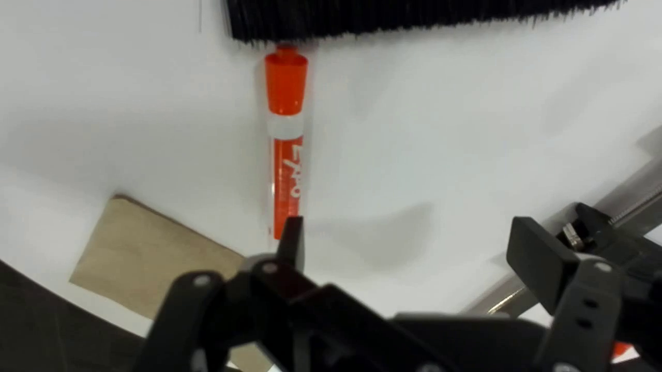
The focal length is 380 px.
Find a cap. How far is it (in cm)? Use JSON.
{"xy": [286, 63], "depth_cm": 15.2}
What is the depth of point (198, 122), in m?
0.182
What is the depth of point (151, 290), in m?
0.262
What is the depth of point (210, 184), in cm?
20.4
